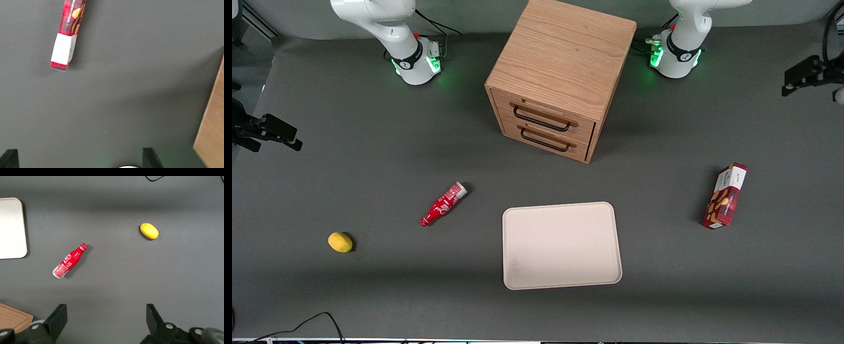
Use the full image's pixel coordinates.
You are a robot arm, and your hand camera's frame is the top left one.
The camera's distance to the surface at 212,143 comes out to 63.1 centimetres.
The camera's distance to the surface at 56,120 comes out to 68.7 centimetres.
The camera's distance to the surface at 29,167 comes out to 73.7 centimetres.
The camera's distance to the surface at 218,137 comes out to 60.8 centimetres.
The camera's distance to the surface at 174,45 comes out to 63.5 centimetres.
